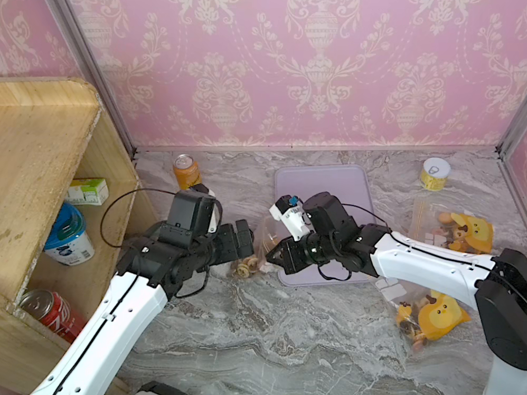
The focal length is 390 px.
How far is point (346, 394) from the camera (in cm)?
79.5
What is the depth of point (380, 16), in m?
0.94
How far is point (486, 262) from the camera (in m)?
0.51
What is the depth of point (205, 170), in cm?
118.0
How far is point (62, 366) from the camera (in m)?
0.42
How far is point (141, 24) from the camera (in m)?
0.96
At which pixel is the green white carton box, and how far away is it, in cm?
(81, 190), 79.3 cm
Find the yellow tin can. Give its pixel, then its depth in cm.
(434, 172), 109.4 cm
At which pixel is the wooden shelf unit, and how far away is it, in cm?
(39, 193), 58.2 cm
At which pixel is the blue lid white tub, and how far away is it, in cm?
(67, 244), 68.3 cm
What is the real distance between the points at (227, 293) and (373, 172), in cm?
54.5
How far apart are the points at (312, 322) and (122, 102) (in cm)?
81.2
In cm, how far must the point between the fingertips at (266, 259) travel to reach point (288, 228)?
10.7
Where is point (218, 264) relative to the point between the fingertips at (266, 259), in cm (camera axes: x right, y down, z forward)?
-7.2, -1.7, -14.5
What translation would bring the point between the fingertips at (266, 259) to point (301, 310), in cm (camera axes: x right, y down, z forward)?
7.6, 13.4, 7.5
